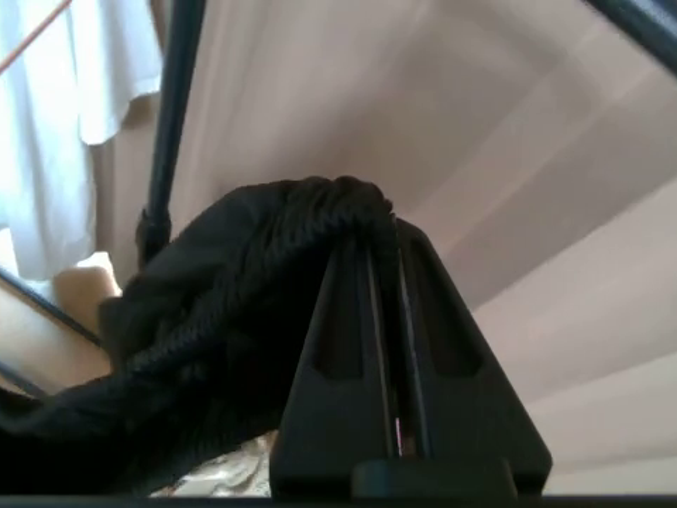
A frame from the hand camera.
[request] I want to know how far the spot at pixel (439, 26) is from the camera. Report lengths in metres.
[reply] 0.450 m
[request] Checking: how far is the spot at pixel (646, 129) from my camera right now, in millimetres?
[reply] 408 mm
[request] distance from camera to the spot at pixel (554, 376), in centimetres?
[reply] 69.2 cm
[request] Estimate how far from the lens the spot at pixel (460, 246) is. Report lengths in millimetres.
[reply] 613 mm
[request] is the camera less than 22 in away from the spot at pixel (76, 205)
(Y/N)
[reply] N
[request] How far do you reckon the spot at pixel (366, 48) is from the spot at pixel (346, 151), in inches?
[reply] 5.7 in
